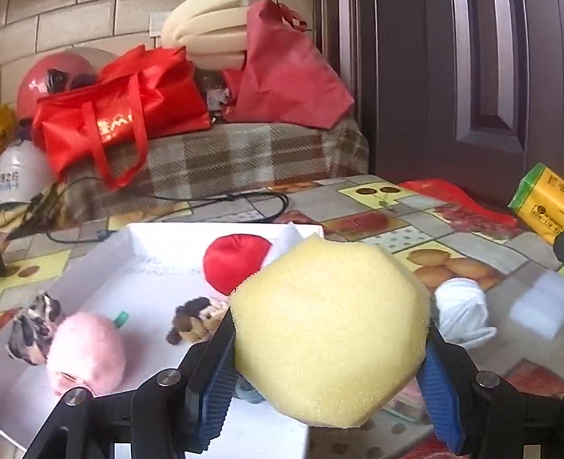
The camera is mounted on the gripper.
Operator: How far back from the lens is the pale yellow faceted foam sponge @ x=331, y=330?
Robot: approx. 9.1 centimetres
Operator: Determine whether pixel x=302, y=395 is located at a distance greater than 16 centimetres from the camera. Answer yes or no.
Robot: no
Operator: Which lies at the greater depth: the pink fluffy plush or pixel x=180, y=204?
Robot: pixel x=180, y=204
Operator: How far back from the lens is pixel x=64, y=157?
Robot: approx. 58.4 centimetres
